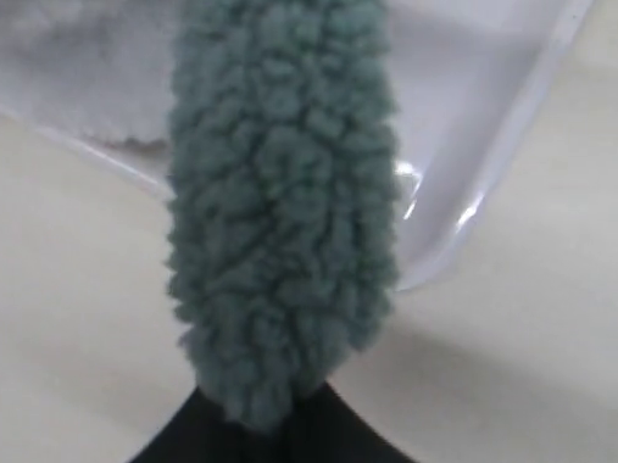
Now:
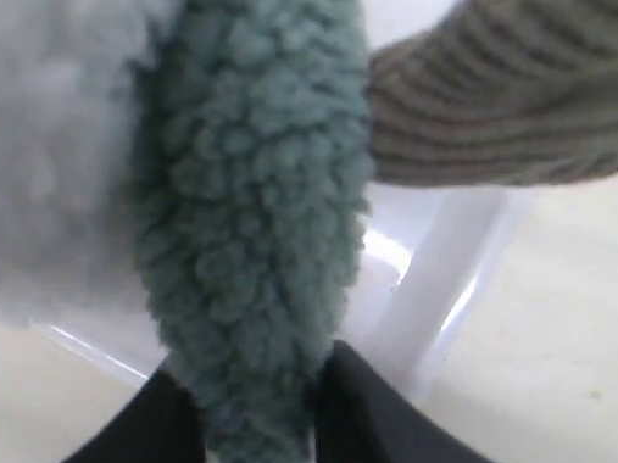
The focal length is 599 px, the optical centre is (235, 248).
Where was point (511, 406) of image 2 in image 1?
[556, 238]
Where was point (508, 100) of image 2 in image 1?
out of view
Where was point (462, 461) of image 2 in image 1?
on the gripper
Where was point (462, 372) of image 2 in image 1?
[509, 208]
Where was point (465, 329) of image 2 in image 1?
[512, 168]
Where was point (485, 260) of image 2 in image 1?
[533, 100]
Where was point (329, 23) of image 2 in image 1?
out of view
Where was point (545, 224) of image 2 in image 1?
[593, 64]
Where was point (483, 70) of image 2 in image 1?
out of view
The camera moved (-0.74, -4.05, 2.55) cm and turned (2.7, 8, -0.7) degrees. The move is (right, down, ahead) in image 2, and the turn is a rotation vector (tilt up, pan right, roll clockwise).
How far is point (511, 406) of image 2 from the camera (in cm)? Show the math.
Same point in image 1: (556, 238)
Lens distortion: small
Without the rotation = (556, 238) rotated by (-2.7, -8, 0.7) degrees = (455, 269)
Parallax in y = 269 - 406 = -137 px
Pixels from centre = 269 - 248 = 21 px
Depth = (focal length * move down - pixels from centre * move ahead) / parallax = (599 * (-4.05) - 21 * 2.55) / (-137) = (-2425.95 - 53.55) / (-137) = -2479.5 / (-137) = 18.1 cm
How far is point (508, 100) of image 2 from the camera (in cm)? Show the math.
Same point in image 1: out of view, so can't triangulate
Estimated depth ~ 7.4 cm
